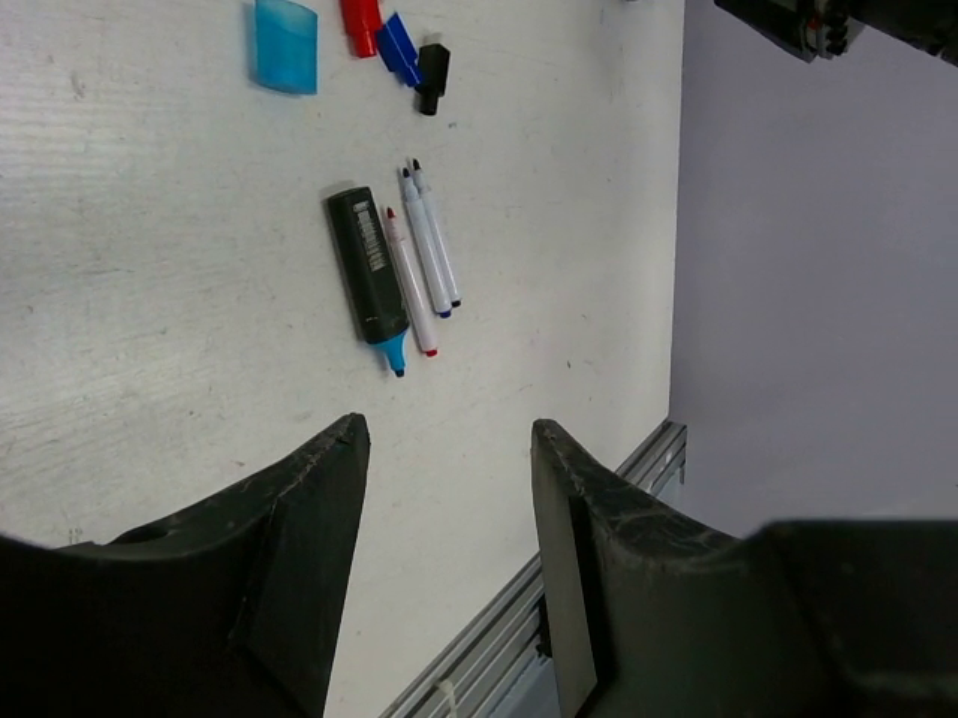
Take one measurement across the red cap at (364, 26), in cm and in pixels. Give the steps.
Real span ≈ 1.7 cm
Edges: (346, 30), (382, 24)
Span in pixels = √((382 - 346)² + (30 - 24)²) = 36 px
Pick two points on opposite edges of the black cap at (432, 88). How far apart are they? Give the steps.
Real span ≈ 3.4 cm
Edges: (431, 114), (434, 44)
Span in pixels = √((434 - 431)² + (114 - 44)²) = 70 px
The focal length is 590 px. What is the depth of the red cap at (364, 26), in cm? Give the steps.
Distance = focal length × real span / span in pixels = 590 × 1.7 / 36 = 27.9 cm
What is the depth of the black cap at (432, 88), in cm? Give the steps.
Distance = focal length × real span / span in pixels = 590 × 3.4 / 70 = 28.7 cm
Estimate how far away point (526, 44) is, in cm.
38.6
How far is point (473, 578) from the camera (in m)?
0.42
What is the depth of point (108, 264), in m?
0.20
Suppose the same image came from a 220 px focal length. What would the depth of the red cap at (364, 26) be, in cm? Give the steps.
Distance = focal length × real span / span in pixels = 220 × 1.7 / 36 = 10.4 cm
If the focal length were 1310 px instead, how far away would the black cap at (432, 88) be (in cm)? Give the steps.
Distance = focal length × real span / span in pixels = 1310 × 3.4 / 70 = 63.6 cm
